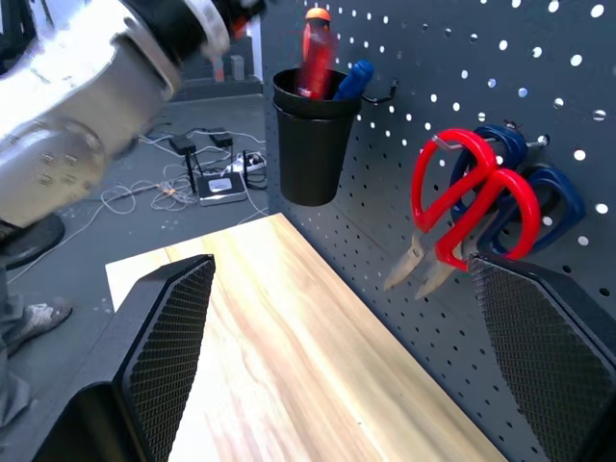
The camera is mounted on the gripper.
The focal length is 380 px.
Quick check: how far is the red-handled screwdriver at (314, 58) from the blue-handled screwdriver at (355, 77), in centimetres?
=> 3.7 cm
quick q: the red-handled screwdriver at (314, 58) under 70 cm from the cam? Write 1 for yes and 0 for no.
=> 1
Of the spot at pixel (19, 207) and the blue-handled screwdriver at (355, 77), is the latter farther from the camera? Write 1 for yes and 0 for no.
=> 1
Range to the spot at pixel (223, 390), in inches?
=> 15.2 in
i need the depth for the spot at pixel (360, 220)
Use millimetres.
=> 443 mm
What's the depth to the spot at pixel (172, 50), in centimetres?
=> 20.5 cm
